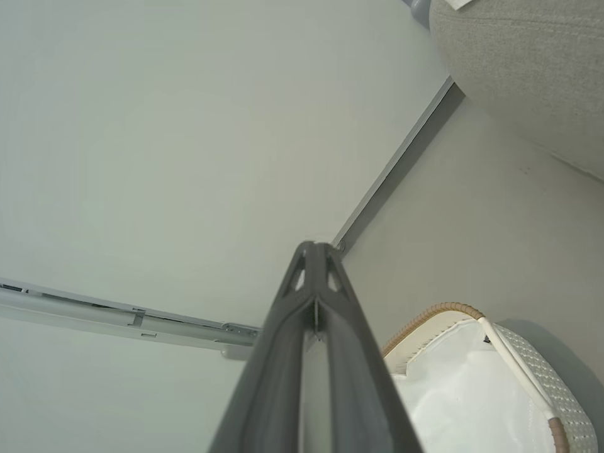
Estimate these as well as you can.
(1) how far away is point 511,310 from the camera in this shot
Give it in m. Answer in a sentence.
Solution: It's 0.483 meters away.
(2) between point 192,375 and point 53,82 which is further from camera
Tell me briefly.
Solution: Point 192,375, I'd say.
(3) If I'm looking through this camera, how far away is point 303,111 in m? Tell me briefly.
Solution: Roughly 0.687 meters.
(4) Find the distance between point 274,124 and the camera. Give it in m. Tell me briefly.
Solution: Close to 0.695 meters.
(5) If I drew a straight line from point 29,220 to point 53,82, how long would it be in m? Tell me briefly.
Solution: 0.345 meters
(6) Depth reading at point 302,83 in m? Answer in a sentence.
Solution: It's roughly 0.657 meters from the lens.
